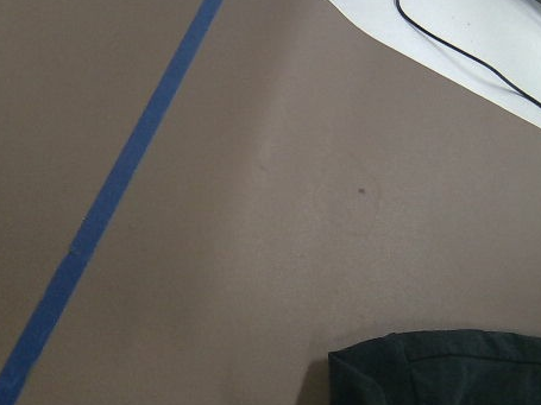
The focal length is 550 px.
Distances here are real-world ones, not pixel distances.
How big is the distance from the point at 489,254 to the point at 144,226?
0.658 feet

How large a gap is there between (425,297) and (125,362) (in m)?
0.16

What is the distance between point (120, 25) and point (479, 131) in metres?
0.24

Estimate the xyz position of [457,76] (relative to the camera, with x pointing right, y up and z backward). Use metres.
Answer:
(0.186, 0.126, -0.547)

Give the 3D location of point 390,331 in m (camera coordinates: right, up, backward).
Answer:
(0.061, -0.066, -0.282)

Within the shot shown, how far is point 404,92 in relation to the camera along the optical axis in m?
0.36

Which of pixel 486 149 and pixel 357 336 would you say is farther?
pixel 486 149

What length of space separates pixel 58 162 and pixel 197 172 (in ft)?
0.21

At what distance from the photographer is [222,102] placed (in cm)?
30.0

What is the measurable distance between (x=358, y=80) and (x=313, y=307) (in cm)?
15.1

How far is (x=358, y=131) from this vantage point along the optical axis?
0.33 metres

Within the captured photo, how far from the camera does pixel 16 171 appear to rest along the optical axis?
0.24 metres

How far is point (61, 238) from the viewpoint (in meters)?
0.24

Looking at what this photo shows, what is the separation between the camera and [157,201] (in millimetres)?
264

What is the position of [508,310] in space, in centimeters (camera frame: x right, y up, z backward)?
(13.5, -6.1, -31.5)

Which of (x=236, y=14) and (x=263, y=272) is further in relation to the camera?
(x=236, y=14)

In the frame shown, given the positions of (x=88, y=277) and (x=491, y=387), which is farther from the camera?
(x=491, y=387)

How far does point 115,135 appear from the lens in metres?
0.27

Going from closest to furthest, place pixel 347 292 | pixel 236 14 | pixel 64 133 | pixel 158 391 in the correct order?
pixel 158 391 → pixel 64 133 → pixel 347 292 → pixel 236 14

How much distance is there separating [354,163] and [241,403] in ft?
0.48

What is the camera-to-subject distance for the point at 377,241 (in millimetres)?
301

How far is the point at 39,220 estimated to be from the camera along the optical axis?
9.47 inches

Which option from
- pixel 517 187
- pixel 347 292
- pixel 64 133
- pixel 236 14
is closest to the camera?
pixel 64 133
